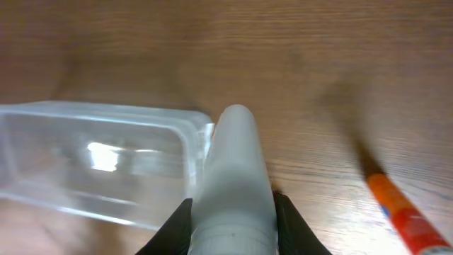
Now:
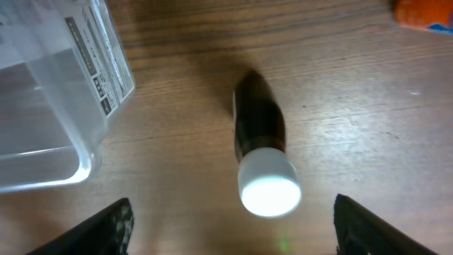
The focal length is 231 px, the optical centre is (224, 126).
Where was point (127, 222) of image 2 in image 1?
on the gripper
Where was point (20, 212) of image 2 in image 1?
[105, 228]
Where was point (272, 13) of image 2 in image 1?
[294, 165]
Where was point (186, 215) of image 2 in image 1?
out of view
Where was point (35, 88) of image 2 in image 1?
[153, 163]
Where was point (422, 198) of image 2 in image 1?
out of view
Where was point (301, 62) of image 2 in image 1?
[308, 194]
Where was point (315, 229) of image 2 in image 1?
out of view
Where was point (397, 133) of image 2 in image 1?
out of view
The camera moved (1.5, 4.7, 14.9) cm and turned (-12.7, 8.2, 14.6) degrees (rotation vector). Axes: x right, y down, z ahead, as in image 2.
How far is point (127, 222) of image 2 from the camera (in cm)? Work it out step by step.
In image 1: it moves with the camera, so can't triangulate
Depth by eye ≈ 9.0 cm
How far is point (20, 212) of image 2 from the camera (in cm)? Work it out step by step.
In image 1: (105, 228)
Lens distortion: small
With the camera's turn undone = (105, 228) rotated by (12.7, -8.2, -14.6) degrees = (97, 207)
Shift in x = 97 - 20 = 77 px
Pixels from centre = 97 - 224 = -127 px
Depth = (focal length × move right - pixels from centre × move ahead) / shift = (231 × 1.5 - (-127) × 14.9) / 77 = (346.5 - (-1892.3)) / 77 = 2238.8 / 77 = 29.1 cm
